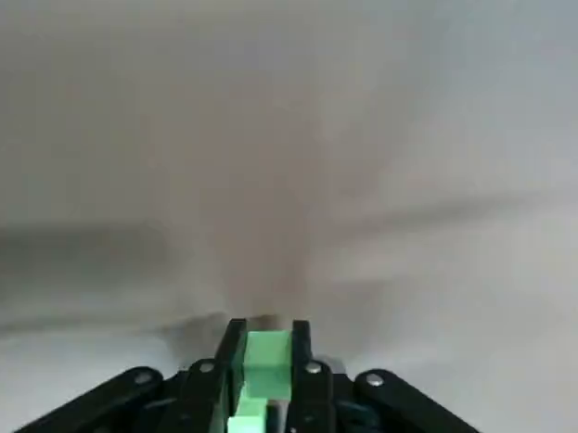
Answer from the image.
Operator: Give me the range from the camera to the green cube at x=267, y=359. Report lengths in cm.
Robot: Maybe 13.1 centimetres.
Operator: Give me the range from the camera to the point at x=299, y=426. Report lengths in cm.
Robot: Maybe 7.6 centimetres.
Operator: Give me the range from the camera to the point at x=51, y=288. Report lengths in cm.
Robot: Maybe 16.4 centimetres.
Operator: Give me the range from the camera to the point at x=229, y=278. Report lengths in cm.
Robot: Maybe 16.4 centimetres.
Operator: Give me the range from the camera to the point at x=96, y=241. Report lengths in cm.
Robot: Maybe 15.6 centimetres.
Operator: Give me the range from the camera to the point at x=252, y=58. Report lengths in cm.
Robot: Maybe 13.1 centimetres.
